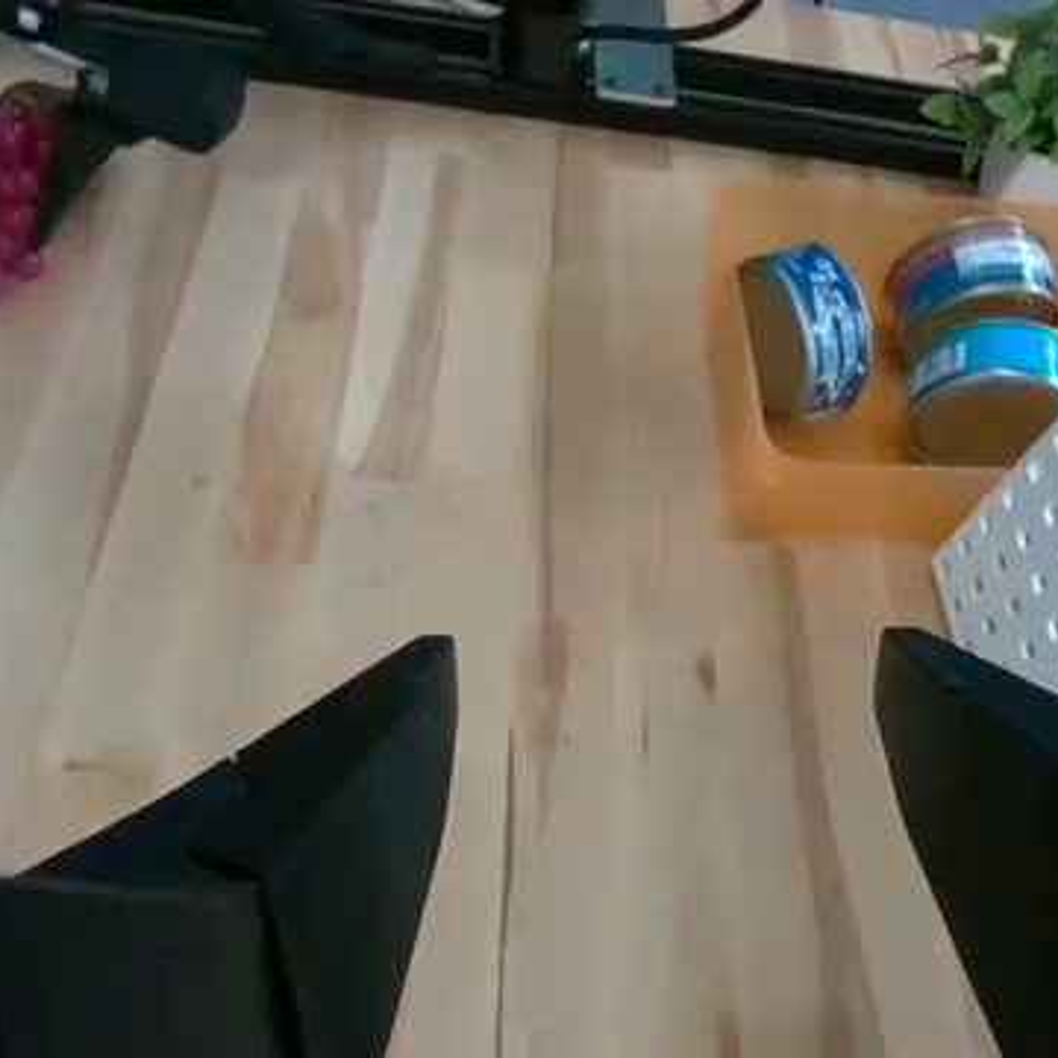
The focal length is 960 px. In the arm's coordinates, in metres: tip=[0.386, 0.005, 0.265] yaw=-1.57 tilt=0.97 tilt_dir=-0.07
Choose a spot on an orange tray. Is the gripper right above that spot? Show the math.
Orange tray: pixel (827, 480)
Going straight down, the gripper lands at: (539, 1017)
Error right in the picture: about 0.111 m
Error up in the picture: about 0.203 m
Picture right, in the arm's axes = (cos(yaw), sin(yaw)) = (cos(-1.57), sin(-1.57)) = (0.001, -1.000)
Picture up, in the arm's axes = (-sin(yaw), cos(yaw)) = (1.000, 0.001)
Move = error right * picture right + error up * picture up = 0.111 * (0.001, -1.000) + 0.203 * (1.000, 0.001) = (0.203, -0.111) m
Goal = tip + move = (0.386, 0.005) + (0.203, -0.111) = (0.589, -0.106) m
Distance to move = sqrt(0.203^2 + (-0.111)^2) = 0.231 m
Lined up (within 0.02 m)? 0.231 >= 0.02, so no
